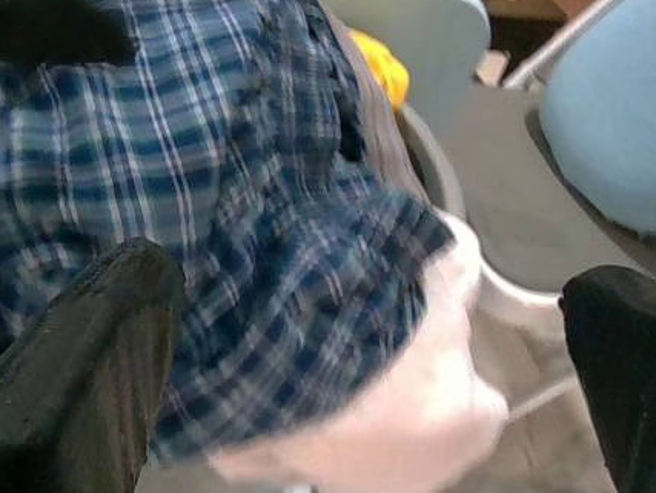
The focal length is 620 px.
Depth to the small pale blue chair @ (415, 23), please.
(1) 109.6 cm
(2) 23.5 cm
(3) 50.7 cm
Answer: 3
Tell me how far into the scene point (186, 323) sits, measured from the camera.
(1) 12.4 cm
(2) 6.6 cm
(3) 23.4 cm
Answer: 3
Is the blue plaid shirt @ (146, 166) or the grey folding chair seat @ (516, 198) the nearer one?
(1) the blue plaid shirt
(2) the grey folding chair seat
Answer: 1
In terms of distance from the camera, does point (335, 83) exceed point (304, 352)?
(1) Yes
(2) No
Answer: 1
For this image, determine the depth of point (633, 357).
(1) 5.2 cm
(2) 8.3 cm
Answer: 2
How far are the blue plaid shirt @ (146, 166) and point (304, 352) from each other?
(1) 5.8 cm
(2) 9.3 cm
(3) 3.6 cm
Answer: 2
